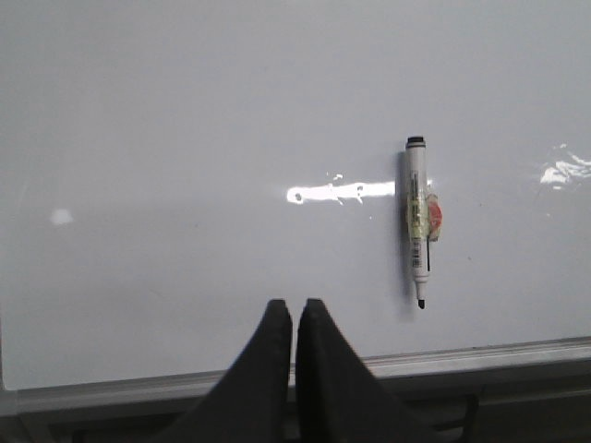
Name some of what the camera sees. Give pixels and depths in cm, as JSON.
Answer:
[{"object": "marker", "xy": [417, 222], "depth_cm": 35.5}]

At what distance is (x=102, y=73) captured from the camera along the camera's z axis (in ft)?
1.210

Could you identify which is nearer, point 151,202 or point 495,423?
point 151,202

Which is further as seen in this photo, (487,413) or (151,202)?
(487,413)

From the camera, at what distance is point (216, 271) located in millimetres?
369

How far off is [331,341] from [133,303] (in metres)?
0.309

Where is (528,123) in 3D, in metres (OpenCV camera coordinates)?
(0.195, -0.067, 0.386)

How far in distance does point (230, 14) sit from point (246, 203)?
0.513 ft

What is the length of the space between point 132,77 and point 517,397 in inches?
19.35

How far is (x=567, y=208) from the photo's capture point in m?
0.387

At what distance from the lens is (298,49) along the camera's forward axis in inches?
14.90

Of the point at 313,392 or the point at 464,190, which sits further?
the point at 464,190

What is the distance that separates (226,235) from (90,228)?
108 millimetres

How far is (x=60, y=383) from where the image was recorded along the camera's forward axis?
36.0 cm

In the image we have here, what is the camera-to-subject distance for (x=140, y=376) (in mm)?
364

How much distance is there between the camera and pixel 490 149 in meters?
0.383

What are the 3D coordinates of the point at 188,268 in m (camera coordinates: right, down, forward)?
(-0.086, 0.052, 0.367)

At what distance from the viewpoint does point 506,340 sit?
15.14 inches
